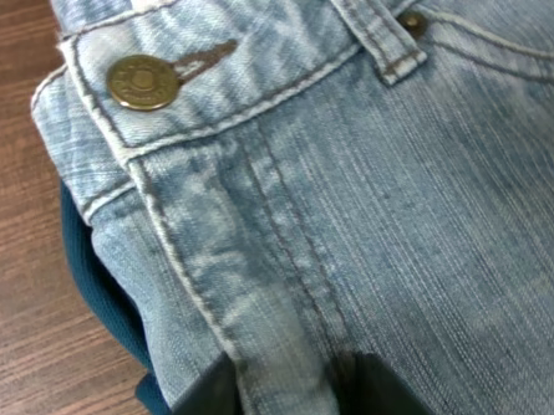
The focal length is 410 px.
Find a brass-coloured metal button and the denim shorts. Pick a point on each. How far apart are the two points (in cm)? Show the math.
Brass-coloured metal button: pixel (143, 85), depth: about 10.0 cm
Denim shorts: pixel (417, 199), depth: about 10.2 cm
Gap in the image plane: about 7.4 cm
Depth gap = 10.2 - 10.0 = 0.2 cm
Distance = sqrt(gap in the image plane^2 + depth gap^2) = sqrt(7.4^2 + 0.2^2) = 7.4 cm
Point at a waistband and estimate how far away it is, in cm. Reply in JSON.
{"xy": [290, 39], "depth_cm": 10.5}
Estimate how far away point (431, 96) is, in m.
0.11
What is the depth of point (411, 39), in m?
0.11
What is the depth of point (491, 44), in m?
0.11
